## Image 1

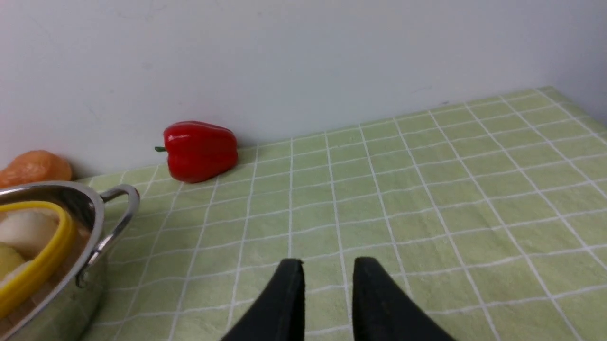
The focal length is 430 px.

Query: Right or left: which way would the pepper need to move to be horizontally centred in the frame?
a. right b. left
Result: a.
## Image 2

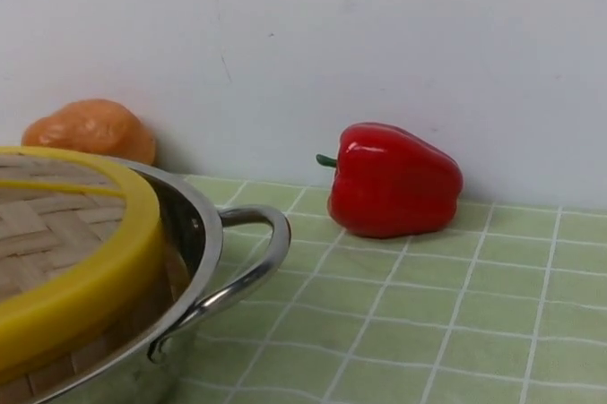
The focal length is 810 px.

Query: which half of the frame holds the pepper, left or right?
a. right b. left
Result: a.
